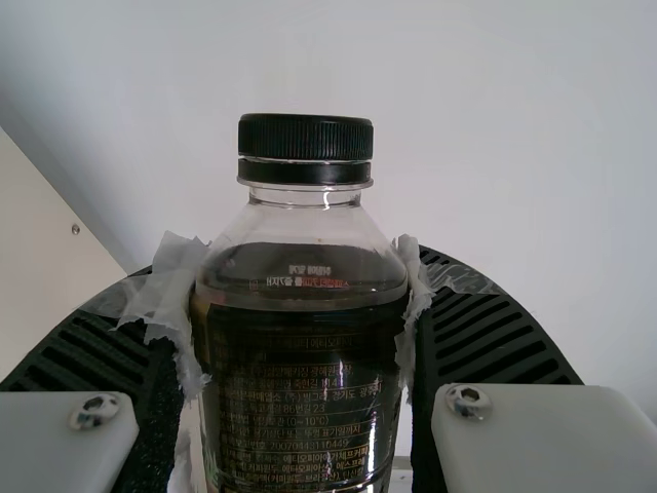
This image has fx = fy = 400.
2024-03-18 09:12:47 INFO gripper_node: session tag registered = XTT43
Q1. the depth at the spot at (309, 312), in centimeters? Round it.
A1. 9

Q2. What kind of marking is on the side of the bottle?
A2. It has many lines of small printed text, mostly in Korean.

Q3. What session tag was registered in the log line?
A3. XTT43

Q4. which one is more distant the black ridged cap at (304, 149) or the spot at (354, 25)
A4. spot at (354, 25)

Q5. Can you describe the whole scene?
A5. A capped plastic bottle of dark liquid stands upright between two gripper fingers with ribbed surfaces and ragged, translucent tape-like material at their edges. Pale, plain surfaces fill the background, and a light panel with a small screw-like spot is at the left.

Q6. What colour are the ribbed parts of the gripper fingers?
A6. The ribbed parts are black.

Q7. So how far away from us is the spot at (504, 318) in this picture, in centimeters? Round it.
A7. 9

